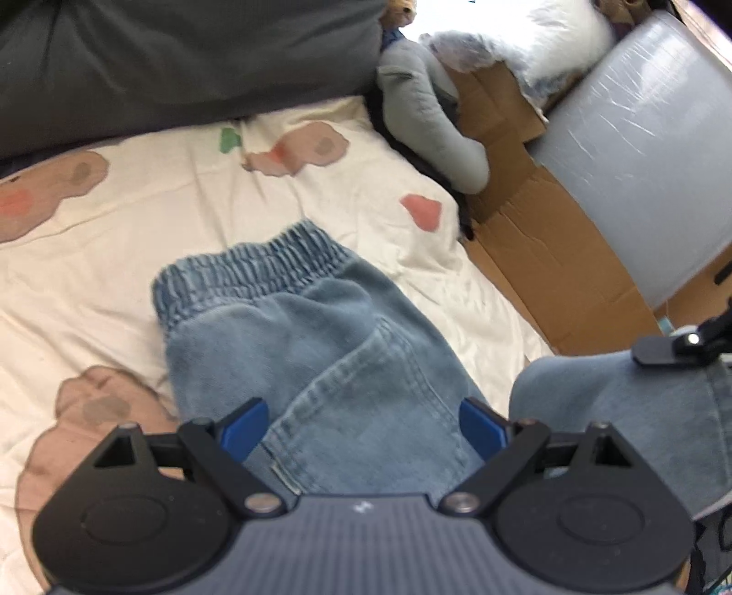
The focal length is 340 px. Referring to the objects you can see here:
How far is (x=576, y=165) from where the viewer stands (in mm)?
548

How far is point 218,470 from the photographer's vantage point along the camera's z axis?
0.071 m

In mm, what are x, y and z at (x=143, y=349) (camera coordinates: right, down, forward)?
(-153, 20, 195)

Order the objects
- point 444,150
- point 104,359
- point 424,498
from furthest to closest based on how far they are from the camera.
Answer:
1. point 444,150
2. point 104,359
3. point 424,498

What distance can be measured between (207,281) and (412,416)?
0.654ft

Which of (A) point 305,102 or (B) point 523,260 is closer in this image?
(A) point 305,102

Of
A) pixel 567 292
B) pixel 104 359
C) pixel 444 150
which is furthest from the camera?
pixel 567 292

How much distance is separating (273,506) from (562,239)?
0.717 meters

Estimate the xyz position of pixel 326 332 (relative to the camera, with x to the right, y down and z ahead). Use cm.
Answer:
(-3.1, 1.0, 26.4)

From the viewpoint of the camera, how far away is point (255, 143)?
0.372m

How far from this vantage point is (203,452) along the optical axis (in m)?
0.077

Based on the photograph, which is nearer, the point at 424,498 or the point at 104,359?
the point at 424,498

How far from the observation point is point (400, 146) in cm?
49.4

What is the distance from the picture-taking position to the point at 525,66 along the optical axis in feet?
1.418

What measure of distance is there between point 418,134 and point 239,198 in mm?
300

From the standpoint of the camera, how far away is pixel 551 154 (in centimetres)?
57.1

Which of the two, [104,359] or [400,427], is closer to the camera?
[104,359]

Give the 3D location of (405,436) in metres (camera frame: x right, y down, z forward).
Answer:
(0.033, 0.097, 0.269)

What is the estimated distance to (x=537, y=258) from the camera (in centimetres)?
64.4

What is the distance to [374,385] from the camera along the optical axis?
0.272 metres

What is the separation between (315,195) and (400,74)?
24.2 centimetres

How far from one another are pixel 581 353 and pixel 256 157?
71.8 centimetres

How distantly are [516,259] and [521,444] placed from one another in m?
0.679
